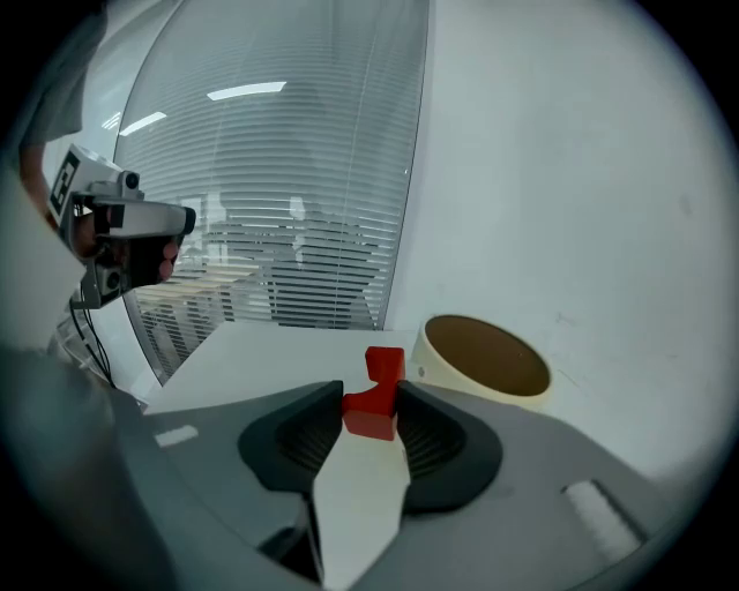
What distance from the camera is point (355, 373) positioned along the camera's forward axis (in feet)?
1.182

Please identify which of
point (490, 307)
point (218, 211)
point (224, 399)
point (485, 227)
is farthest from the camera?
point (490, 307)

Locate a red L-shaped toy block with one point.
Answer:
(377,398)

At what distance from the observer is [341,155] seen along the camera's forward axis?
387mm

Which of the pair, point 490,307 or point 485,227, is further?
point 490,307

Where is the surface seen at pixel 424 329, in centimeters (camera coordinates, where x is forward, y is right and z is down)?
(20.7, 6.7, 4.5)

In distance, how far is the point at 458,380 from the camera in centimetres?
13.8

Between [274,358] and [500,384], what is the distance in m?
0.447

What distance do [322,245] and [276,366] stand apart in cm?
32.9

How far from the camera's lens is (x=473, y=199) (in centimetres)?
43.4

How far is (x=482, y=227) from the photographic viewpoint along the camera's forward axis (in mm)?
463

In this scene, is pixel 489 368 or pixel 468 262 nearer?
pixel 489 368

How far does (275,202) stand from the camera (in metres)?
0.402

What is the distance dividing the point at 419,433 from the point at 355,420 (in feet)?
0.139

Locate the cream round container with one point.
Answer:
[462,380]

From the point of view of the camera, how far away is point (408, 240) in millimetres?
470

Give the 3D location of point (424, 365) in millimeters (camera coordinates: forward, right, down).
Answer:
(176, 58, 78)

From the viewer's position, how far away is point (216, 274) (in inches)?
16.89

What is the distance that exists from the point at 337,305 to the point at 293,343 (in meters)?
0.176
